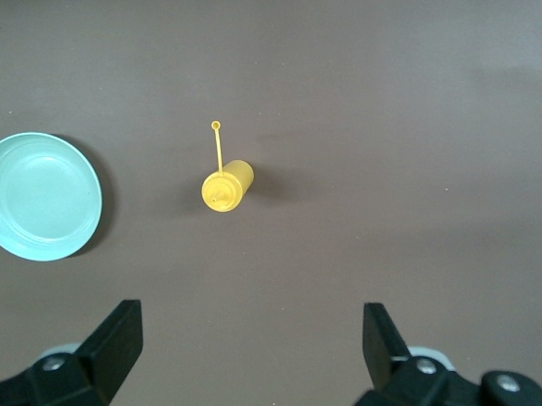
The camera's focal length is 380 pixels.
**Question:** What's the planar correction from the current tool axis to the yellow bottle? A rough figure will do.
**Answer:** left by 5 centimeters; up by 1 centimeter

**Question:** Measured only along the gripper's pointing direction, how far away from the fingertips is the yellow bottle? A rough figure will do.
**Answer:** 27 centimeters

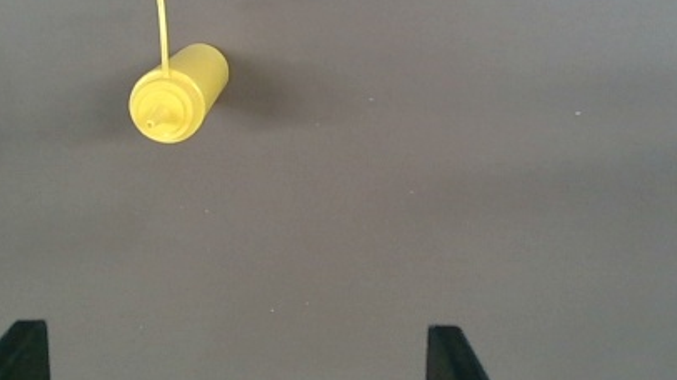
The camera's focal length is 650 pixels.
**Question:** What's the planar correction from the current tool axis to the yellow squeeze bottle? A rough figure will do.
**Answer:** left by 6 centimeters; up by 4 centimeters

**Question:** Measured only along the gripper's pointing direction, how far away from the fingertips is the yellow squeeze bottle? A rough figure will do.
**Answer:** 23 centimeters

